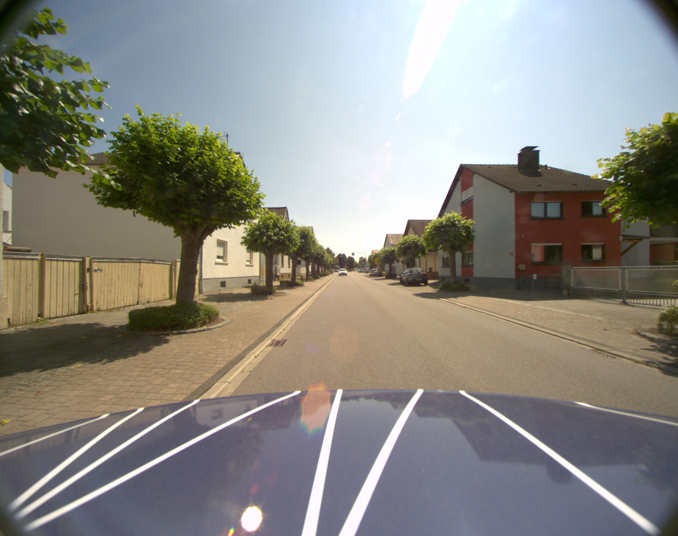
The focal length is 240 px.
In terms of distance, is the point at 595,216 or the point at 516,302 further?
the point at 595,216

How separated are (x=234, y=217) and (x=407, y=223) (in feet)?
114

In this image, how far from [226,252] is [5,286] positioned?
10131mm

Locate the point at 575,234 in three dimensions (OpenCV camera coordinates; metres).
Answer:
(14.43, -2.22, 14.62)

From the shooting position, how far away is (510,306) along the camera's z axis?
9.88 meters

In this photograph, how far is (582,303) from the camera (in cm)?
998

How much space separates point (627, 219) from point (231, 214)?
358 inches

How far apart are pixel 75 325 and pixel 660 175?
14203mm

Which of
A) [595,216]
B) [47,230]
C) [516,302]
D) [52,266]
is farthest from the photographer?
[595,216]

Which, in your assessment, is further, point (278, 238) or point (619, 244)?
point (619, 244)

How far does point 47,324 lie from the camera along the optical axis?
631cm

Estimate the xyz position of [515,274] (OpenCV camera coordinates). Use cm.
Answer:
(1087, 25, 1476)

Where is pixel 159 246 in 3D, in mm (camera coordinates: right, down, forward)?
(-9433, -1258, 12396)

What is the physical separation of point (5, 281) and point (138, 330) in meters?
3.24

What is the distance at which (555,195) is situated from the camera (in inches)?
574

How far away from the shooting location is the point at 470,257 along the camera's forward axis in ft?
66.8

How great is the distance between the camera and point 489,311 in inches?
352

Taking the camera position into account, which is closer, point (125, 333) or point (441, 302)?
point (125, 333)

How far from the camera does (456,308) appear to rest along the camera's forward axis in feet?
31.7

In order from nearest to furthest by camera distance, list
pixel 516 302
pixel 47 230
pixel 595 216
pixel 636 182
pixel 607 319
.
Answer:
pixel 636 182 → pixel 607 319 → pixel 516 302 → pixel 47 230 → pixel 595 216

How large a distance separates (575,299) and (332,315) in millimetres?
11272

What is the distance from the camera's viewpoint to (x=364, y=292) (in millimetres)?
15718

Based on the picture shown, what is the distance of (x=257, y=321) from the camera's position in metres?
7.43
